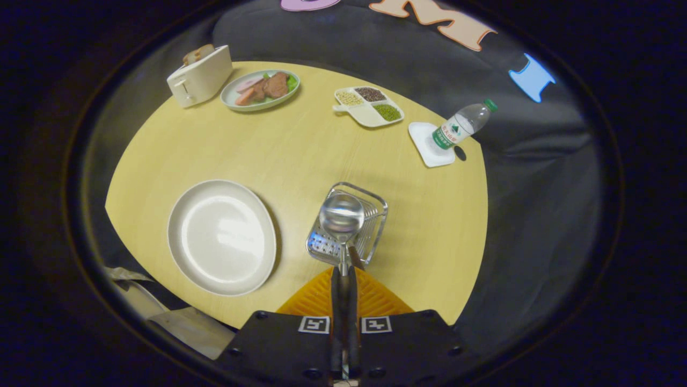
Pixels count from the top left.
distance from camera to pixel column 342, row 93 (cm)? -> Around 36.8 cm.
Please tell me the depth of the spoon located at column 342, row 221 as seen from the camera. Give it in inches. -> Approximately 6.6 in.
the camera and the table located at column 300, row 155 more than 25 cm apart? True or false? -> True
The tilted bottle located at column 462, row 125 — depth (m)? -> Maybe 0.256 m.
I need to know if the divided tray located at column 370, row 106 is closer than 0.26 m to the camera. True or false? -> False
